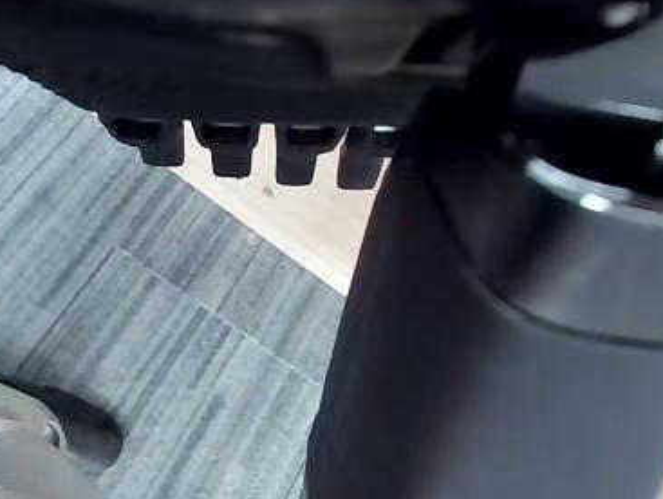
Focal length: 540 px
Question: Measure how far the surface at 371,141 and the surface at 141,369 are from each other. Roughly is fine.
Answer: 0.55 metres.

Question: Quick one: depth of the surface at 371,141? Roughly is fine.
Answer: 0.10 metres.

Question: I want to know how far the surface at 44,123 is from the camera. Roughly is fine.
Answer: 0.60 metres.

Question: Quick one: depth of the surface at 13,201? Roughly is fine.
Answer: 0.56 metres.

